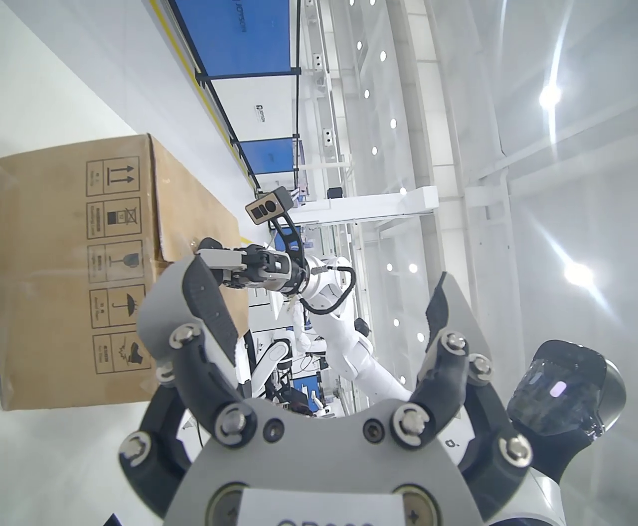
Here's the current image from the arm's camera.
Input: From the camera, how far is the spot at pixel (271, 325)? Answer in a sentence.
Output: The spot at pixel (271, 325) sits 319.8 cm from the camera.
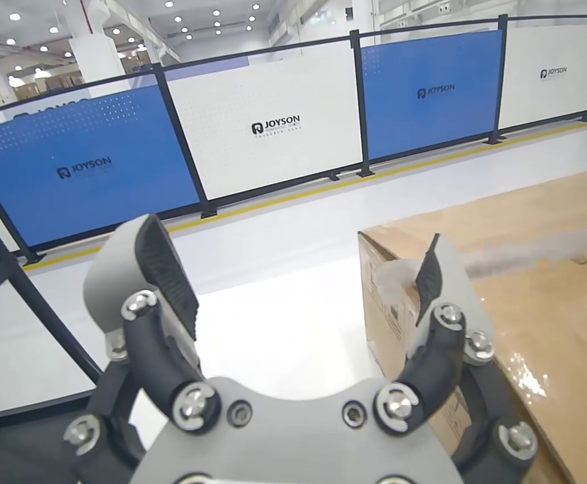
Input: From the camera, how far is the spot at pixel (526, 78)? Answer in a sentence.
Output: The spot at pixel (526, 78) sits 240.2 cm from the camera.
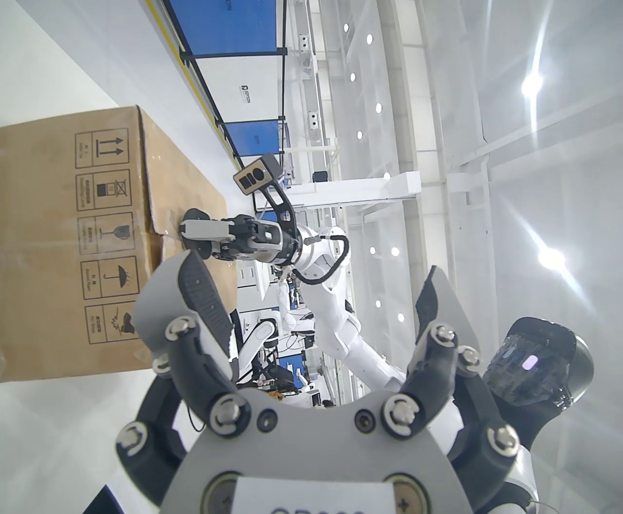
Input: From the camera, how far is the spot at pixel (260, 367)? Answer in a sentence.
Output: The spot at pixel (260, 367) sits 267.6 cm from the camera.
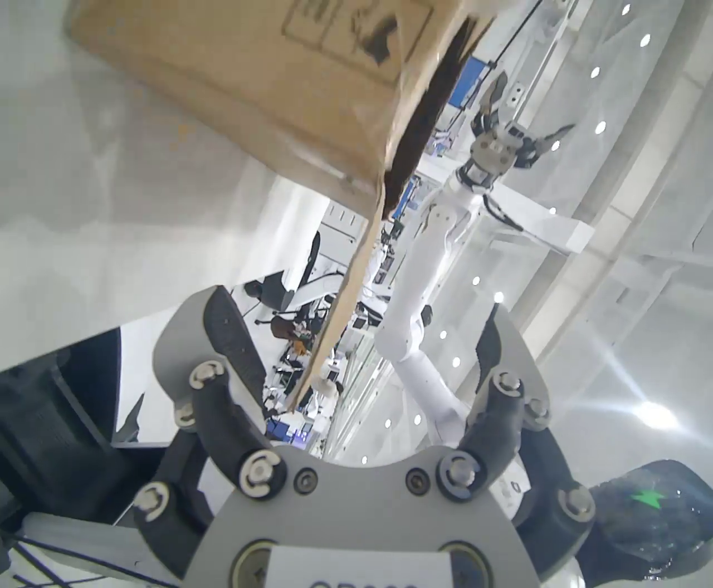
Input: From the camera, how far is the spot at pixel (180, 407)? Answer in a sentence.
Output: The spot at pixel (180, 407) sits 7.6 cm from the camera.
